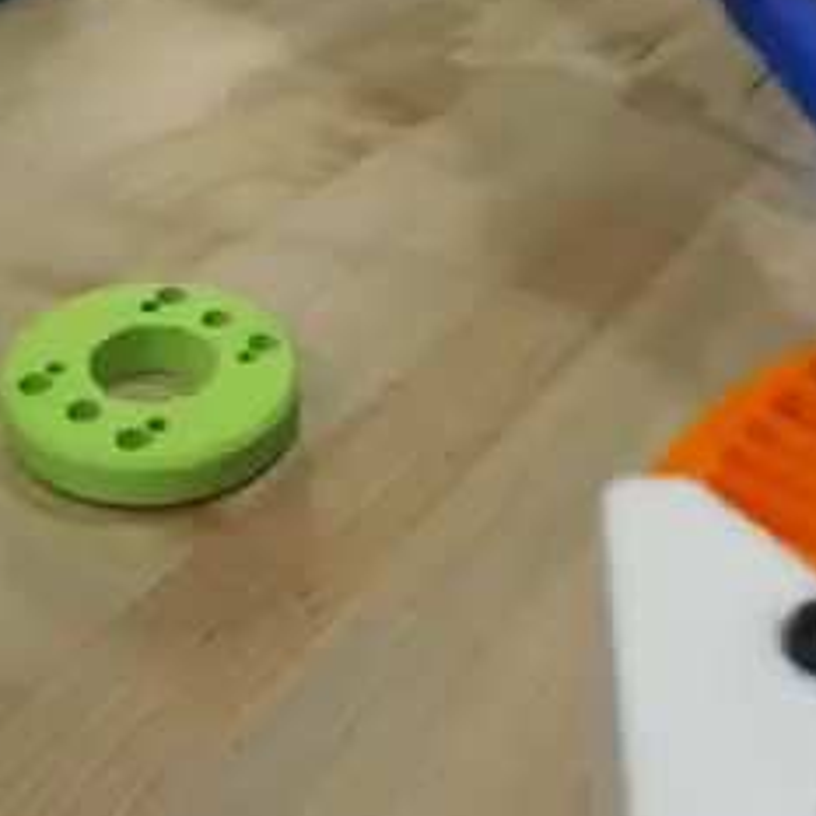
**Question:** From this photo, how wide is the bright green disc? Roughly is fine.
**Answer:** 8 centimetres

